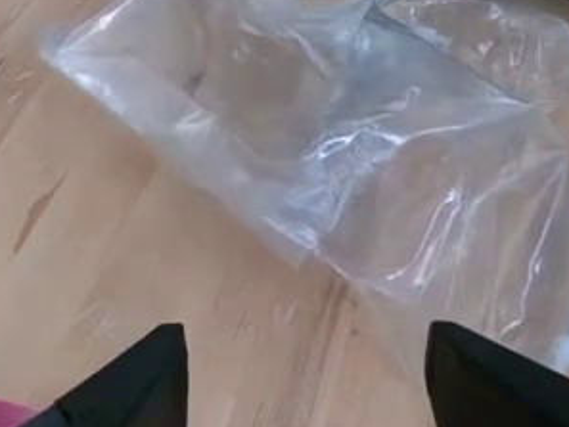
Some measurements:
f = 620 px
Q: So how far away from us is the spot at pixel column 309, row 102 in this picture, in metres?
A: 0.363
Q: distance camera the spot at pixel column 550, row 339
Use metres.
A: 0.288
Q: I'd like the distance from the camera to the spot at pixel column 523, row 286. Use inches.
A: 12.3
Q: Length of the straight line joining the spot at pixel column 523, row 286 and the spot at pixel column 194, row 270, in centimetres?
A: 16.7
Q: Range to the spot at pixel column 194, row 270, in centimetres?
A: 33.0
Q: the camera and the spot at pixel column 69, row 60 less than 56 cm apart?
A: yes
